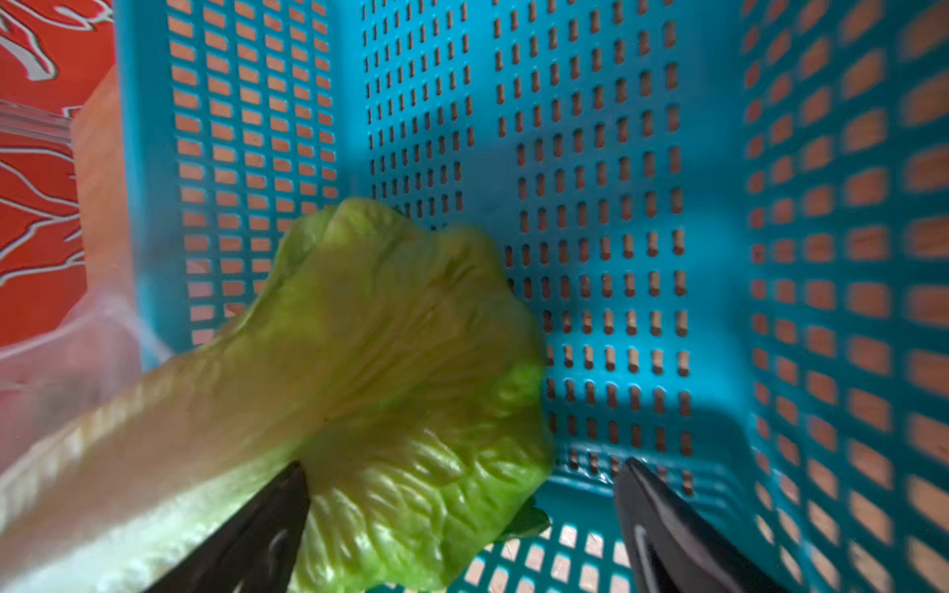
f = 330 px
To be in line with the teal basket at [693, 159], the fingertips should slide 9.0 centimetres to the right.
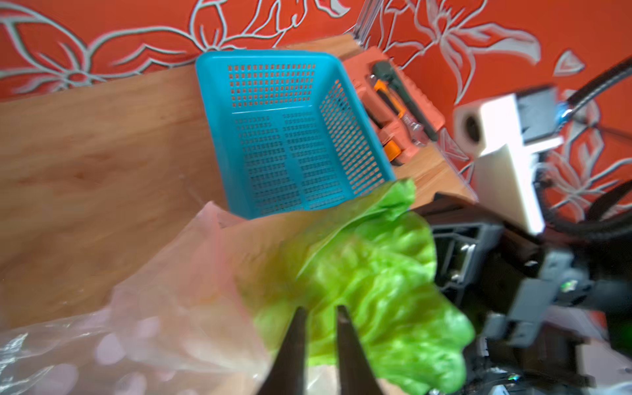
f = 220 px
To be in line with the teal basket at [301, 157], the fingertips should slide 3.7 centimetres to the left.
